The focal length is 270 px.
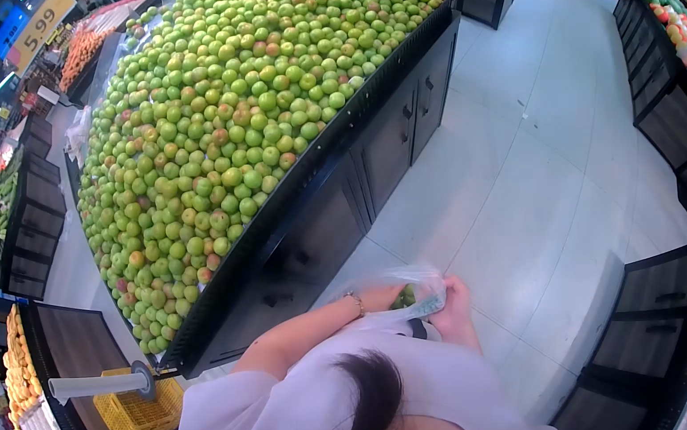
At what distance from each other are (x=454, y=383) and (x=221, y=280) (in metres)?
0.528

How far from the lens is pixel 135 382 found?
0.473 m

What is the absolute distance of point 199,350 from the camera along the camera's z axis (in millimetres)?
586

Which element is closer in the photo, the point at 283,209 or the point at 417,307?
the point at 417,307

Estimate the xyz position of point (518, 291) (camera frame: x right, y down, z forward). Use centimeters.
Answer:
(91.6, 40.2, 117.7)

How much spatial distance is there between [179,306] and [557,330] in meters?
1.686

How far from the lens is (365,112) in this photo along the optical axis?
70.2 centimetres

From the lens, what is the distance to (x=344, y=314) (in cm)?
48.2

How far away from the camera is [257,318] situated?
0.793 meters

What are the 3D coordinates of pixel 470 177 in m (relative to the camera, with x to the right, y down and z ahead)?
(0.708, -0.208, 1.394)

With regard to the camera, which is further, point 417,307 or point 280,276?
point 280,276

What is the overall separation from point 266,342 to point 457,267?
3.719 feet

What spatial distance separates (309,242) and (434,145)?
993 millimetres

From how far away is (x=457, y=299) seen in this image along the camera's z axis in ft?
1.228

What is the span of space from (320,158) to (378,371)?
0.540m

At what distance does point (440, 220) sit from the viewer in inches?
53.92

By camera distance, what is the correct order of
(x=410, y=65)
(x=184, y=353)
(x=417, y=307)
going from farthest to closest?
(x=410, y=65) → (x=184, y=353) → (x=417, y=307)

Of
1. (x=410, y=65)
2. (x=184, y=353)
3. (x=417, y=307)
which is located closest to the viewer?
(x=417, y=307)

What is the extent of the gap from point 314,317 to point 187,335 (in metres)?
0.358

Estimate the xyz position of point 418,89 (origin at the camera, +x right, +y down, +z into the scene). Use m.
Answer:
(0.272, -0.455, 0.894)

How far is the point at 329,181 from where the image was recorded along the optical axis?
73.8 cm

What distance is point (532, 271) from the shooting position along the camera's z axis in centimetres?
118.0

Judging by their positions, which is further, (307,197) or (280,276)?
(280,276)
